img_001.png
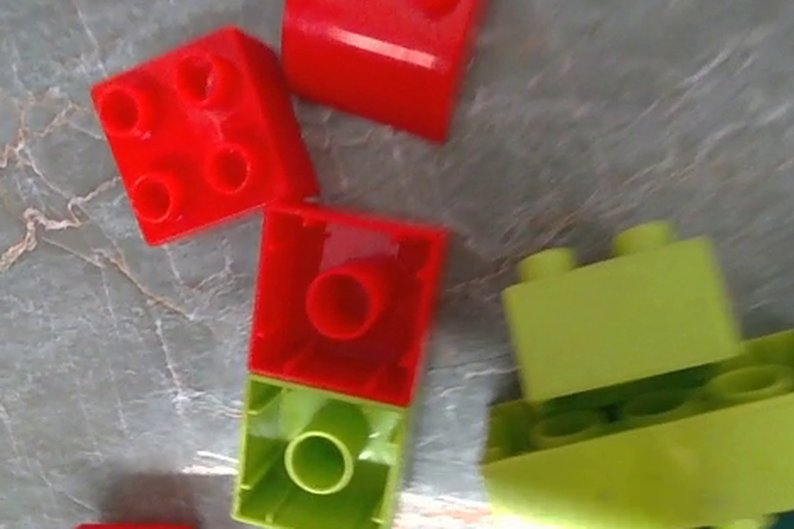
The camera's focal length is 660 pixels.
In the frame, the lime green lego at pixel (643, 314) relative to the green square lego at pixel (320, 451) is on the right.
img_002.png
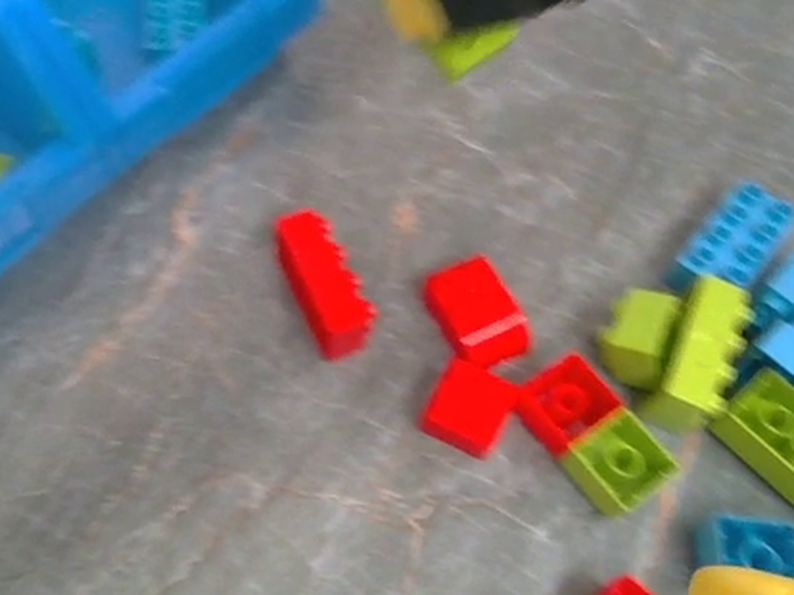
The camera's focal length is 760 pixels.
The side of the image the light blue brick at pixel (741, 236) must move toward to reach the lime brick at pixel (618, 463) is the left.
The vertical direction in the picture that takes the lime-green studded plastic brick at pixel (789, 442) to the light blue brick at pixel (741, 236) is up.
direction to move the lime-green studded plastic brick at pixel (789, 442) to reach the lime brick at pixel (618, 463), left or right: left
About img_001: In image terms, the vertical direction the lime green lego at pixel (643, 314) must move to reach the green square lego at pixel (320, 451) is down.
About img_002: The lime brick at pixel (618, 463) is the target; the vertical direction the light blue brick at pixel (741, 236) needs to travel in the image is down.
